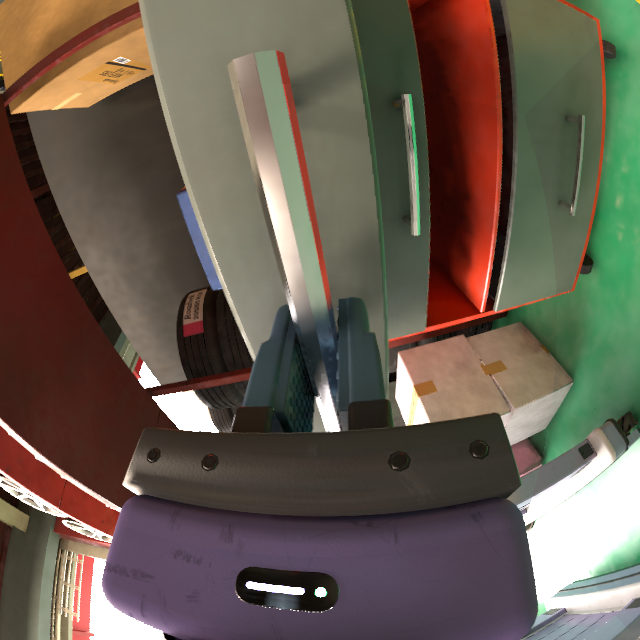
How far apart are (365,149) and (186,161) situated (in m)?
0.07

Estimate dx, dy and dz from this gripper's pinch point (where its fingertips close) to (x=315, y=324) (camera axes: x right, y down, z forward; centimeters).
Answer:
(-0.4, -0.5, -3.7)

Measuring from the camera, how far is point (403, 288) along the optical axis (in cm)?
52.7

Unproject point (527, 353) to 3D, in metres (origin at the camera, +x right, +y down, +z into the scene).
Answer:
(0.756, 0.122, 0.915)

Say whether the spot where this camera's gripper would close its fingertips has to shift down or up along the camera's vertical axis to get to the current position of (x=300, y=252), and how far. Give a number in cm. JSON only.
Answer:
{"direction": "up", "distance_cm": 2.5}

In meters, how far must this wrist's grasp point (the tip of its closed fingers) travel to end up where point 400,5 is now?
0.46

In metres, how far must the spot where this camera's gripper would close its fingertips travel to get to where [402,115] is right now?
0.38

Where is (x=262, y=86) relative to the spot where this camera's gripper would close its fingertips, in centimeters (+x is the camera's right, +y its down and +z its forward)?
(-1.6, -5.8, -8.0)

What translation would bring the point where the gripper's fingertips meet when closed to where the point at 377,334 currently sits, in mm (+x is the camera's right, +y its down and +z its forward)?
(28, 1, 31)

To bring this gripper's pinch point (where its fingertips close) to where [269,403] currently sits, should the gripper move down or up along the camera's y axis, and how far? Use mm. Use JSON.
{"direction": "down", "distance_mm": 17}

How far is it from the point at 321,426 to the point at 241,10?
23.8 centimetres

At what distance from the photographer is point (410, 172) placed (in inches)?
14.21

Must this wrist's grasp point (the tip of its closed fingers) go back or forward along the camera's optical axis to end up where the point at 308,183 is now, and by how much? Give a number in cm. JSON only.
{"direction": "back", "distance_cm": 5.8}

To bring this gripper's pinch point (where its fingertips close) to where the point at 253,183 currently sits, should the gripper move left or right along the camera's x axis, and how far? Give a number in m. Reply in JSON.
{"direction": "left", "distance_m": 0.028}

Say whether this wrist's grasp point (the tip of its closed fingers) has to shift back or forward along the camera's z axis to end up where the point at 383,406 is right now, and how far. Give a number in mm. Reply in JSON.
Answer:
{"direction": "back", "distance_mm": 57}

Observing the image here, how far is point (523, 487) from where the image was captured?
49.7cm

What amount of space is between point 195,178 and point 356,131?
0.06 meters

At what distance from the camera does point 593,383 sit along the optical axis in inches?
26.33

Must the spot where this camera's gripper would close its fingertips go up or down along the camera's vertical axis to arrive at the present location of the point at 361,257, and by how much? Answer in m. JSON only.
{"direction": "up", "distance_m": 0.035}

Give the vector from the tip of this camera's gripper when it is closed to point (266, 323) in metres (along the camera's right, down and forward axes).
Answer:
(-0.029, -0.005, 0.015)
